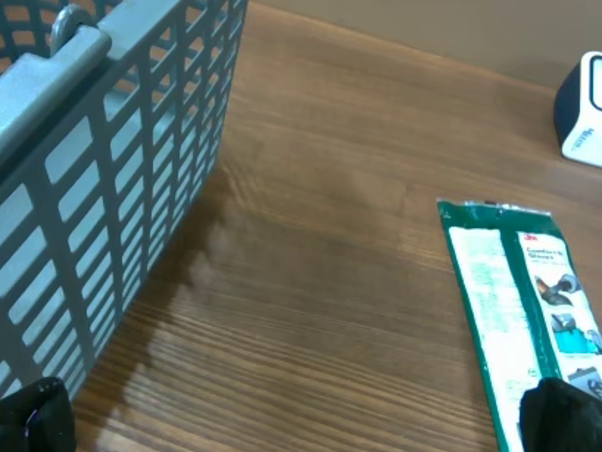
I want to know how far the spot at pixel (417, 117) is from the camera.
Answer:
60.1 centimeters.
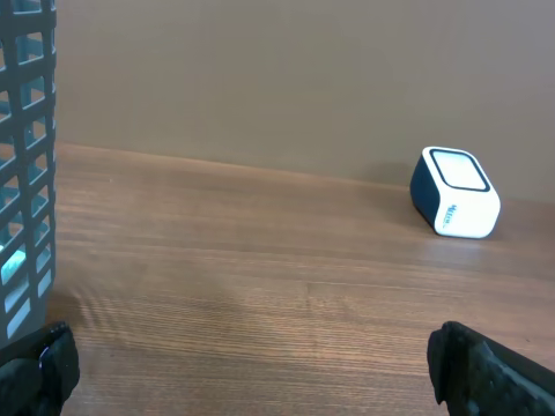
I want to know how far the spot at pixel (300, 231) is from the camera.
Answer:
47.7 centimeters.
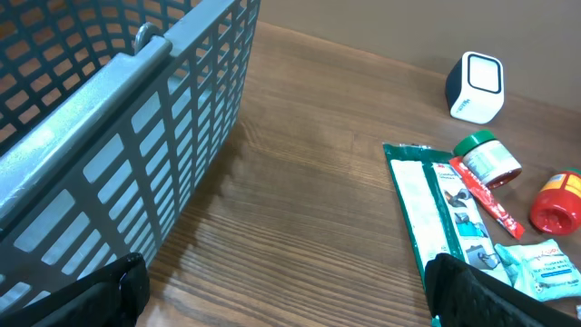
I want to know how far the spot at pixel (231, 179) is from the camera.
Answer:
42.5 centimeters.
